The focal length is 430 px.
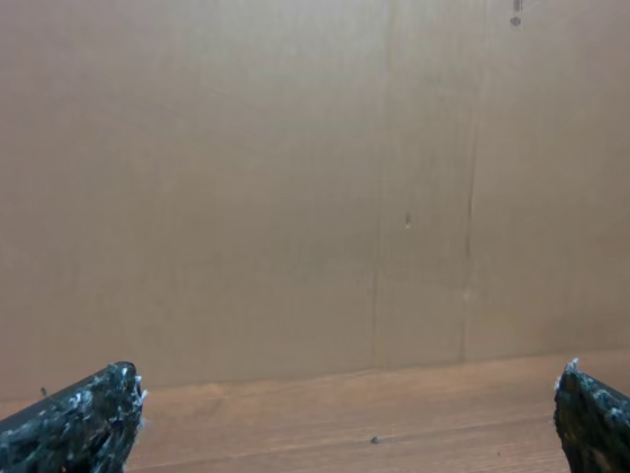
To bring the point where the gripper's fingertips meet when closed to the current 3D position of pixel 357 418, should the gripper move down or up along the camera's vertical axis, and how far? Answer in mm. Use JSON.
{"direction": "down", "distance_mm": 193}

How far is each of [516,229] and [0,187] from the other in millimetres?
714

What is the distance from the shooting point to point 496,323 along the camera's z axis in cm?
66.4

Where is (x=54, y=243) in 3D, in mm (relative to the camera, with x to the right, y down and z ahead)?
(-337, 9, 587)

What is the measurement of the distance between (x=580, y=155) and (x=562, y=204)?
0.266 ft

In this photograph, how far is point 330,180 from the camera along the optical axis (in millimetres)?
605

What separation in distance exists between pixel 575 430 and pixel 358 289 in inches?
21.75

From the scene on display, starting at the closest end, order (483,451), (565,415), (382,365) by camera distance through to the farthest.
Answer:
(565,415)
(483,451)
(382,365)

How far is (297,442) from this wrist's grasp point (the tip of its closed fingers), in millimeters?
443

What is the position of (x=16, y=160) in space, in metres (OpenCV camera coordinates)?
(-0.370, -0.094, 0.566)

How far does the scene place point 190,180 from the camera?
58.9 centimetres

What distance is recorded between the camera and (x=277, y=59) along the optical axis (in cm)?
57.3

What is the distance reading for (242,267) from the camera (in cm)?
61.3

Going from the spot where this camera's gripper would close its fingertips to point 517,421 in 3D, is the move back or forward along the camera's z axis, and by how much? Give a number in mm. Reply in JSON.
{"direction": "forward", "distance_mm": 410}

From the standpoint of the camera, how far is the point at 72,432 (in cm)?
7.7

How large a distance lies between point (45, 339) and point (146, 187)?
0.25 metres

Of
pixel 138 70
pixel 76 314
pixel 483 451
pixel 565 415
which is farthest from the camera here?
pixel 76 314

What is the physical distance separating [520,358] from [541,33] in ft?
1.66

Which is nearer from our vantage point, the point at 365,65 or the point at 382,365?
the point at 365,65

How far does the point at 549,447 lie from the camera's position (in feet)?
1.49

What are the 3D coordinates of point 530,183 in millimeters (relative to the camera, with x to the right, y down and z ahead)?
(337, -83, 634)

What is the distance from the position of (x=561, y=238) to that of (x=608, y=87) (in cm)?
24.6

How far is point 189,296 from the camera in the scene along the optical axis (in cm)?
61.2

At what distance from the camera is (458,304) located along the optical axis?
653mm

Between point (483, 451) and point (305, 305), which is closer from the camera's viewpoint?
point (483, 451)

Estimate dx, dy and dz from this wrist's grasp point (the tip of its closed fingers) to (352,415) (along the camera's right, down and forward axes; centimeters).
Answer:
(4.0, 19.2, 44.0)
